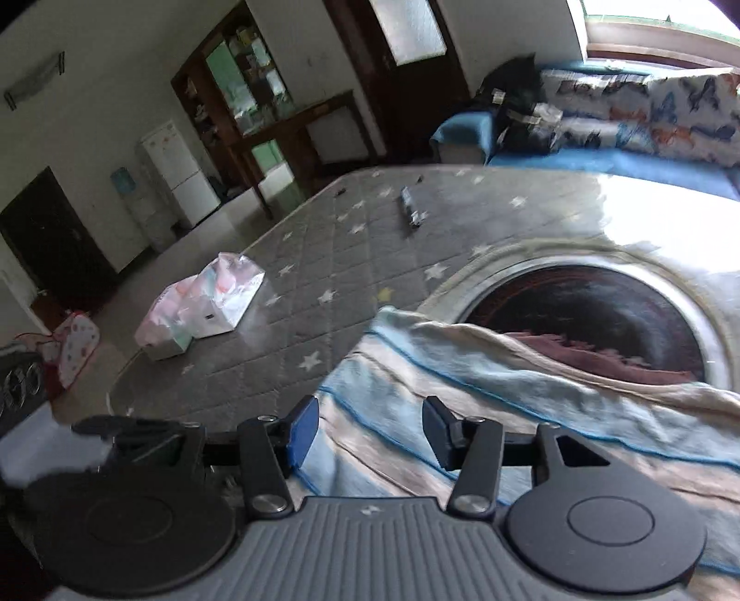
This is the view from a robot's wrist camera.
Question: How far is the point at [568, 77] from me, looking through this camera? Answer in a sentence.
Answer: The camera's distance to the point at [568, 77] comes out to 116.9 cm.

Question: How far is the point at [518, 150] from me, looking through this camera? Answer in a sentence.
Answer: The camera's distance to the point at [518, 150] comes out to 126.2 cm.

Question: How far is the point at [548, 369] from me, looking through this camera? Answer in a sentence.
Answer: The camera's distance to the point at [548, 369] comes out to 22.5 cm.

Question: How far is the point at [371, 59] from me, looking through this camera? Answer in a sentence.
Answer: The camera's distance to the point at [371, 59] comes out to 212.2 cm.

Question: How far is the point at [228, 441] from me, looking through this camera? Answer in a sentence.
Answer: The camera's distance to the point at [228, 441] comes out to 8.5 cm.

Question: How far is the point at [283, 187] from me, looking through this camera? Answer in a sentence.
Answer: The camera's distance to the point at [283, 187] comes out to 348.6 cm.

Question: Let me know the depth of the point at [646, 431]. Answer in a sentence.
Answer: From where the picture was taken, the point at [646, 431] is about 16.5 cm away.

